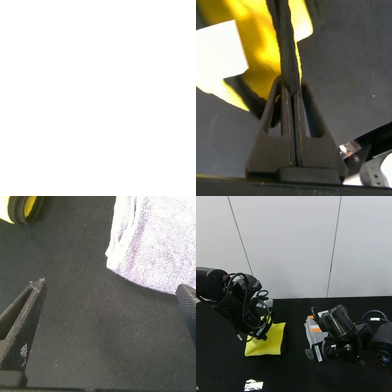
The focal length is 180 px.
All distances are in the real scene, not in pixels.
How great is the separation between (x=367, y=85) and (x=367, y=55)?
4.8cm

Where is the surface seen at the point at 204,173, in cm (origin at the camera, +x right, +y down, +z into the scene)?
(-15.8, 13.5, 29.5)

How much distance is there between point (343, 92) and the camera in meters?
0.277

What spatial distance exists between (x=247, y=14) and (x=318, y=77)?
122mm

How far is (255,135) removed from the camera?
0.278 m

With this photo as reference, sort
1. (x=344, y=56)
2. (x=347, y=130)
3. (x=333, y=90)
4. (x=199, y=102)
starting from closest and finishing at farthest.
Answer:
(x=199, y=102) < (x=344, y=56) < (x=333, y=90) < (x=347, y=130)

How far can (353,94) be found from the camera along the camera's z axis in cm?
28.3

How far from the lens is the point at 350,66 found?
25.4 centimetres

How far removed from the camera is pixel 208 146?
265 millimetres

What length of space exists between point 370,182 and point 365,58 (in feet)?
1.009

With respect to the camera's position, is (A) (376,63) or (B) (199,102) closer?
(B) (199,102)

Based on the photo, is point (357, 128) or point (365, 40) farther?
point (357, 128)

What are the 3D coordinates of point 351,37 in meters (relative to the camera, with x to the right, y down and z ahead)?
(0.072, -0.076, 0.231)

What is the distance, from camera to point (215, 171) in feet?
0.981

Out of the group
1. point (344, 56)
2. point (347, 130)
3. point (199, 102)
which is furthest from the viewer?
point (347, 130)

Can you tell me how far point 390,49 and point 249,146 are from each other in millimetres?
254

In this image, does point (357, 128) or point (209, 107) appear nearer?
point (209, 107)

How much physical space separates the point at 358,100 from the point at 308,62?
0.115 m

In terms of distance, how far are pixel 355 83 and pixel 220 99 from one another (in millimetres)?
196

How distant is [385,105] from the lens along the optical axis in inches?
12.38

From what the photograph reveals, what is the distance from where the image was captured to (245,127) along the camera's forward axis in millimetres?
264

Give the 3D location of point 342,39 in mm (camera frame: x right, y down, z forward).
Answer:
(59, -73, 229)

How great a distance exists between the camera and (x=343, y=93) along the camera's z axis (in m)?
0.278
